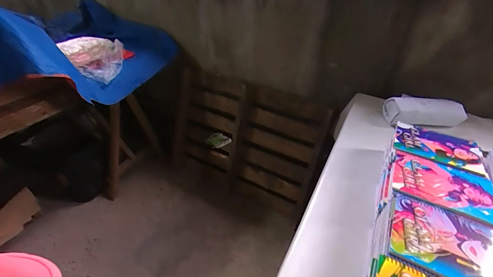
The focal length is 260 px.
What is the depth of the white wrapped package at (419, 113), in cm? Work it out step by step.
Edges: (382, 111), (466, 113)
Physical span ≈ 31.3 cm
Span in the image = sqrt((466 - 382)^2 + (113 - 111)^2) = 84 px
Depth = focal length * physical span / span in the image = 260 * 31.3 / 84 = 96.9 cm
